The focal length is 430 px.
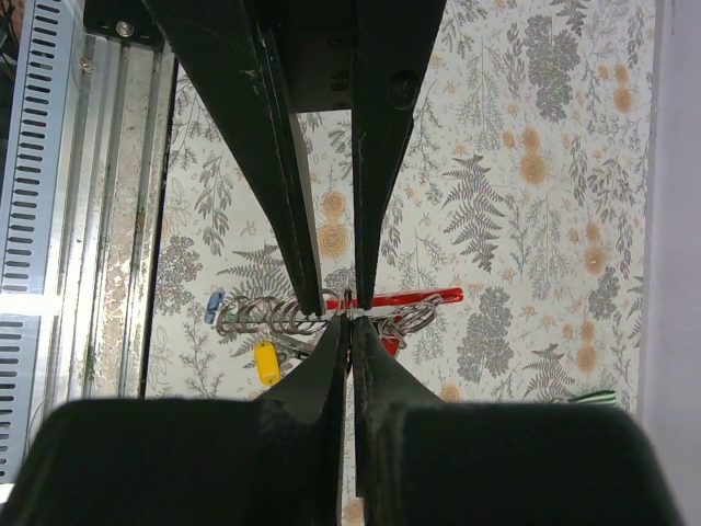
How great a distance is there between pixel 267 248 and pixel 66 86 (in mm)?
243

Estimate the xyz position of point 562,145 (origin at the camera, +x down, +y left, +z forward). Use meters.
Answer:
(-0.178, -0.302, 0.617)

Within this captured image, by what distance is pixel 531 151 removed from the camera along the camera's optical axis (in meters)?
0.60

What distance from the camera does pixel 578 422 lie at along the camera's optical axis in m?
0.03

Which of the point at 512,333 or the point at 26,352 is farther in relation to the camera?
the point at 512,333

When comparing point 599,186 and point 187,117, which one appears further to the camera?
point 599,186

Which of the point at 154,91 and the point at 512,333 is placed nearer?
the point at 154,91

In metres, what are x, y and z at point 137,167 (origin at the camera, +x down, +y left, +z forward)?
(-0.100, 0.216, 0.423)

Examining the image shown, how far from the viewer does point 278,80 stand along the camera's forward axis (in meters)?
0.11

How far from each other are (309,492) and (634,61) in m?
0.85

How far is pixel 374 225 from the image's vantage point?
0.13m

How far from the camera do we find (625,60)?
66.8 cm

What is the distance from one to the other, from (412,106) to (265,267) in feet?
1.23

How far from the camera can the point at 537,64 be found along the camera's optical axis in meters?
0.60

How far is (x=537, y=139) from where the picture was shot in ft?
1.97

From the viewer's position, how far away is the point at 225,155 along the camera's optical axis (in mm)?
453

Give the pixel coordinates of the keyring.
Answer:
[408,296]

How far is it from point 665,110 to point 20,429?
37.71 inches
